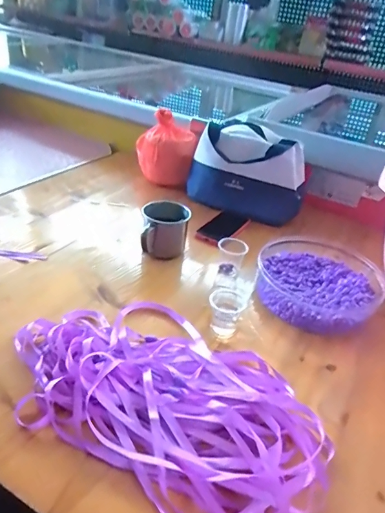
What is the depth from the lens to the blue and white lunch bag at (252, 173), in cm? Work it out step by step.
Edges: (194, 153), (304, 187)
Real span across the line of sight ≈ 25.6 cm
Span in pixels = √((304 - 194)² + (187 - 153)²) = 115 px
Focal length ≈ 400 px
Distance from the camera = focal length · real span / span in pixels = 400 · 25.6 / 115 = 89.0 cm
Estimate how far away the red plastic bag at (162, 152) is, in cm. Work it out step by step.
Edges: (165, 108), (165, 186)
Real span across the line of sight ≈ 19.4 cm
Span in pixels = 186 - 108 = 78 px
Distance from the camera = focal length · real span / span in pixels = 400 · 19.4 / 78 = 99.5 cm
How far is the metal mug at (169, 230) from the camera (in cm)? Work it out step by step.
Edges: (165, 200), (165, 259)
Real span across the line of sight ≈ 10.6 cm
Span in pixels = 259 - 200 = 59 px
Distance from the camera = focal length · real span / span in pixels = 400 · 10.6 / 59 = 71.9 cm
